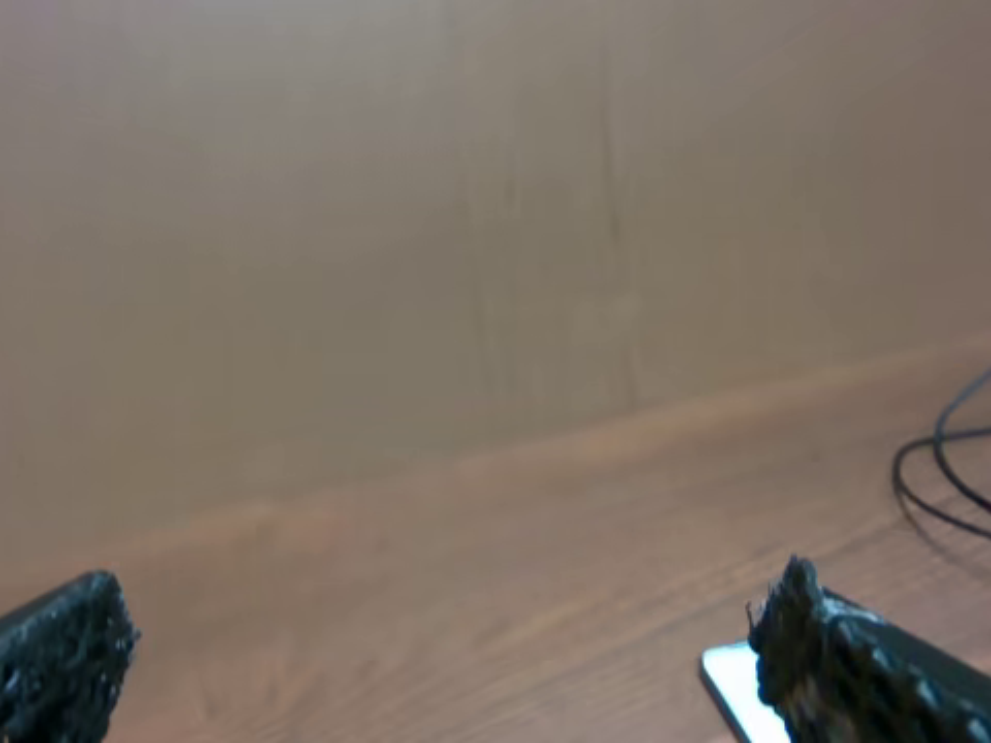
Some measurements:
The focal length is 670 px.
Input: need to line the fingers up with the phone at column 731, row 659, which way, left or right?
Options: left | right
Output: right
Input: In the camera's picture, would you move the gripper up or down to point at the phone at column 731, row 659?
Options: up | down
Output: down
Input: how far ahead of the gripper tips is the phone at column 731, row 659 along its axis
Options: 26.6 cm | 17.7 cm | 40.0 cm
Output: 17.7 cm
